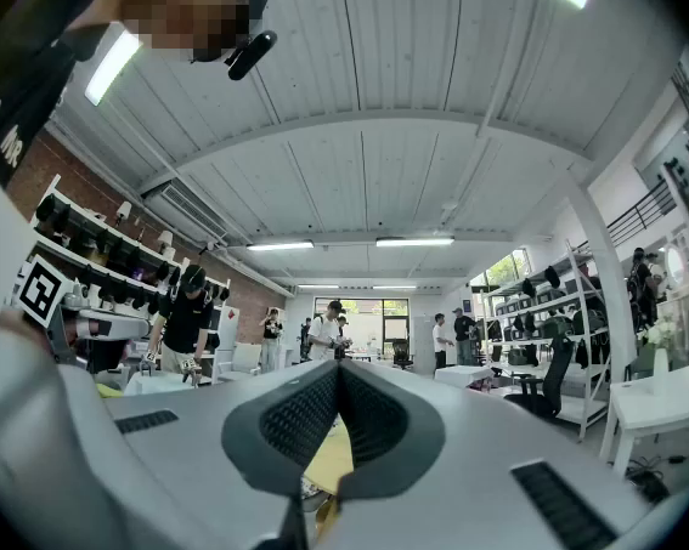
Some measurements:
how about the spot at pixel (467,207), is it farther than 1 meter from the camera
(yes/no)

yes

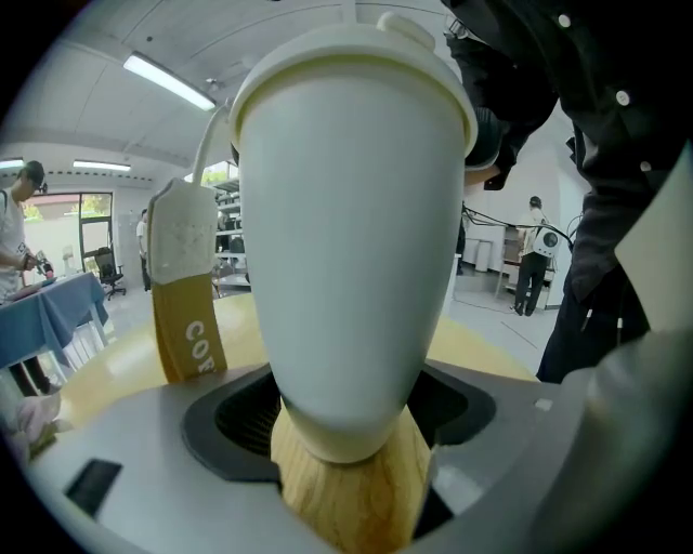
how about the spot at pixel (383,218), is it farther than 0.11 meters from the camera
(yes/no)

no

